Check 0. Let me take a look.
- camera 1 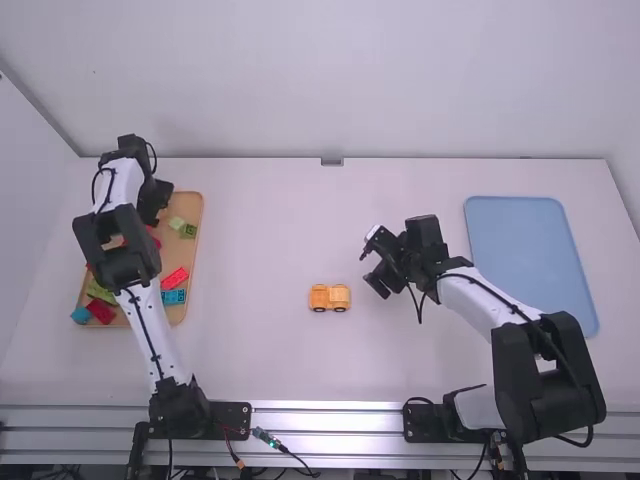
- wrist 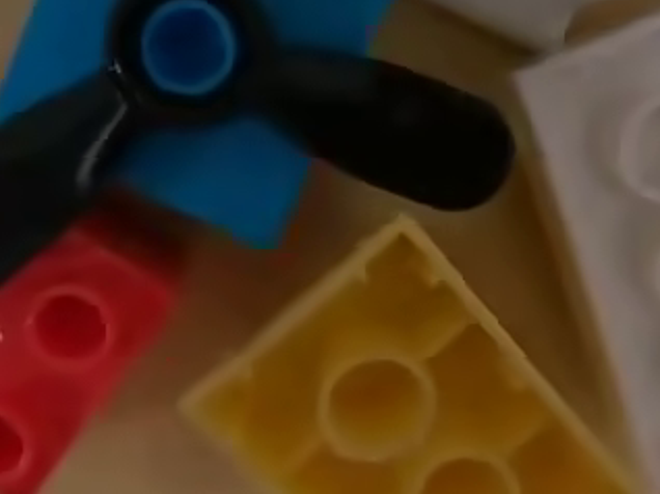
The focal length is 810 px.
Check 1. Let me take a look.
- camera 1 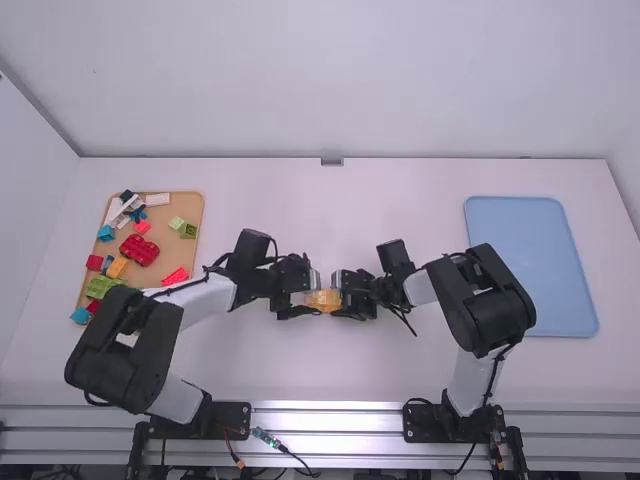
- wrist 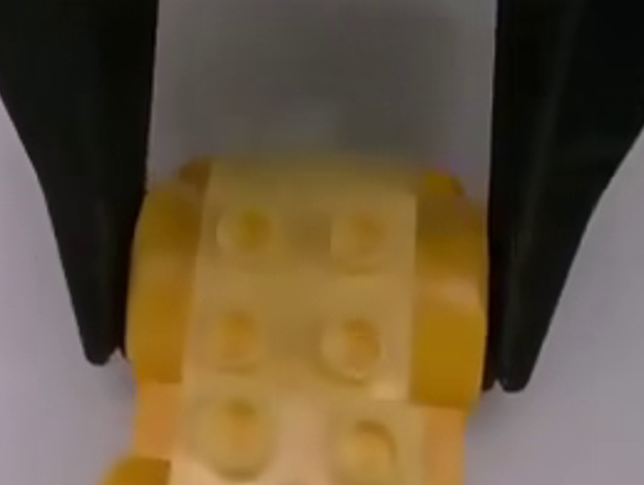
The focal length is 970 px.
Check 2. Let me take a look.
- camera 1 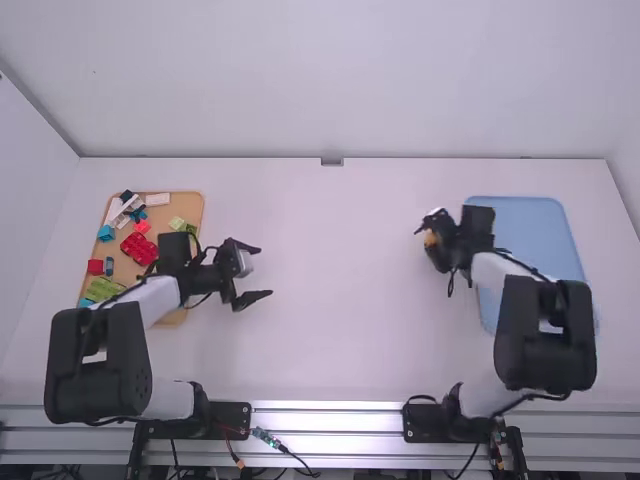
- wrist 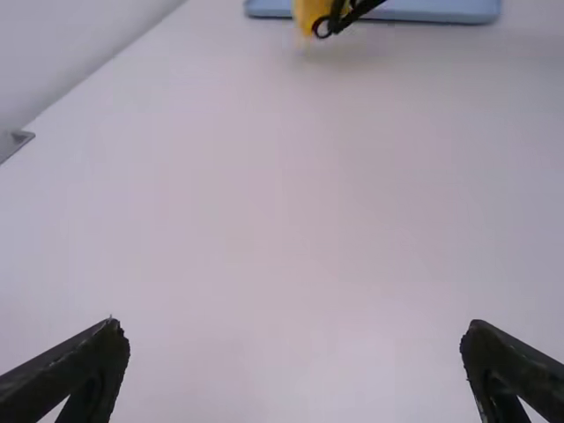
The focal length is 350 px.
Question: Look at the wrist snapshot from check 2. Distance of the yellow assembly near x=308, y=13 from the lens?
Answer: ~389 millimeters

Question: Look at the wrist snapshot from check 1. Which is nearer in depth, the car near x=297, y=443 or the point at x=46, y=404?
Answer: the car near x=297, y=443

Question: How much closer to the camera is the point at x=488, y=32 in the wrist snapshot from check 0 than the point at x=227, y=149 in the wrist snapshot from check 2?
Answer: 233 millimeters

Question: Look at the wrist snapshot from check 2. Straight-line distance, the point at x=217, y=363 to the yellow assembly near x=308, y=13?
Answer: ~373 millimeters

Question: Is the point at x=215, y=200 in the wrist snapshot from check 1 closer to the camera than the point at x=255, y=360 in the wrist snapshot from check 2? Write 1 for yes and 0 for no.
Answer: 1

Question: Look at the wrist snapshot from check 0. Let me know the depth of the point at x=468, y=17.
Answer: ~102 millimeters

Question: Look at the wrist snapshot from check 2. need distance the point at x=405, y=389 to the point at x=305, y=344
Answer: ~61 millimeters

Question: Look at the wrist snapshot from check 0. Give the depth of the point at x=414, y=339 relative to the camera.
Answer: ~92 millimeters

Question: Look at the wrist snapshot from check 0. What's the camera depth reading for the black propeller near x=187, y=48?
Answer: ~80 millimeters

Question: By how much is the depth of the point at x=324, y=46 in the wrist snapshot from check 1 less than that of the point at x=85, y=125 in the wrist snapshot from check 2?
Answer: 189 millimeters

